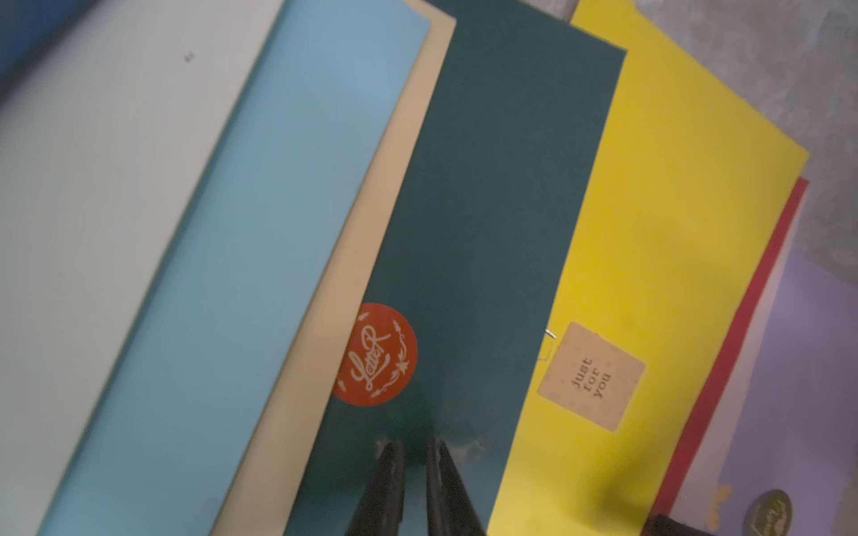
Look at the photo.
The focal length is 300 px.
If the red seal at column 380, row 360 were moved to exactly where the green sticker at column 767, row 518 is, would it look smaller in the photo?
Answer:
yes
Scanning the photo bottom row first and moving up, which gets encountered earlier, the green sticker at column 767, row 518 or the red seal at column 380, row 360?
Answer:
the green sticker
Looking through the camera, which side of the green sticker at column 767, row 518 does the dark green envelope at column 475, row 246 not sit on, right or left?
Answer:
right
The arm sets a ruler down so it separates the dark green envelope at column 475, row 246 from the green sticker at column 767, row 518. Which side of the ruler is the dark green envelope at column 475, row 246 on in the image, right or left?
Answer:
left
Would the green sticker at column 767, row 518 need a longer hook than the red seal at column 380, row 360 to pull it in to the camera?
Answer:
yes
